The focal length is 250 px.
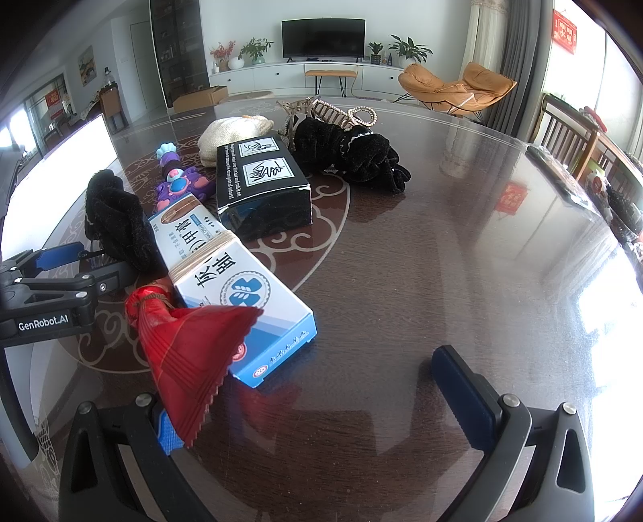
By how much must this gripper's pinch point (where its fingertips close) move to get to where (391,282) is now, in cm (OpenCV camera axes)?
(3.7, -3.3, 0.9)

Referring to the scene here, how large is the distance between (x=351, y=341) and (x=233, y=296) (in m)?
0.06

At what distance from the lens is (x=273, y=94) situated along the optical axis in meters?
2.17

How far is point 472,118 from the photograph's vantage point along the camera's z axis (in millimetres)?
1797

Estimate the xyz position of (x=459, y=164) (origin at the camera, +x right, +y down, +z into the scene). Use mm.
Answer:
(153, -127, 231)

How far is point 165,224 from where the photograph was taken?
13.6cm

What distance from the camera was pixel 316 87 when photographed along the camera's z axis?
2.04m

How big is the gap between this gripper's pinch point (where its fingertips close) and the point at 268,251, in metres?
0.07

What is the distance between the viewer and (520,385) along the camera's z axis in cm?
9.6

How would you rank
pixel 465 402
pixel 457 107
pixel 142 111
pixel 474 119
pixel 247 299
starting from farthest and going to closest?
pixel 142 111 → pixel 474 119 → pixel 457 107 → pixel 247 299 → pixel 465 402

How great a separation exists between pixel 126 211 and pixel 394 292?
6.66 inches

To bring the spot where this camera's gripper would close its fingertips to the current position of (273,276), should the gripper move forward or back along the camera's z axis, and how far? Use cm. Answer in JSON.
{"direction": "back", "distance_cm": 2.1}

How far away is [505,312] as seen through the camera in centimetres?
12.4

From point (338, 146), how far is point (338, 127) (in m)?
0.02

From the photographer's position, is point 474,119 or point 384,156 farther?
point 474,119

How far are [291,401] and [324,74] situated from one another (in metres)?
2.59

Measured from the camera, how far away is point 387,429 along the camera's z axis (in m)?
0.09

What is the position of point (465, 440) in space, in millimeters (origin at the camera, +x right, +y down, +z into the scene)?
(67, 79, 84)

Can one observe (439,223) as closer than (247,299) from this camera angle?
No

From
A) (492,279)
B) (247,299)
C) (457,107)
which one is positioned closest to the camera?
(247,299)

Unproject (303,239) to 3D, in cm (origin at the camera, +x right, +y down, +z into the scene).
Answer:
(-1.4, -2.3, 15.8)

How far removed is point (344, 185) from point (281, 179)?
70 mm

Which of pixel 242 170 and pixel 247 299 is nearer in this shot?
pixel 247 299

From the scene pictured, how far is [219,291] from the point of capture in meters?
0.10

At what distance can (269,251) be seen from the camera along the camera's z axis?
0.500 feet

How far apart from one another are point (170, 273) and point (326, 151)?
0.14m

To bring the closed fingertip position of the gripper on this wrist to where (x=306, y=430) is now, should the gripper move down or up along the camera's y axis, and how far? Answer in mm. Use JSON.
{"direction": "down", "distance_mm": 31}
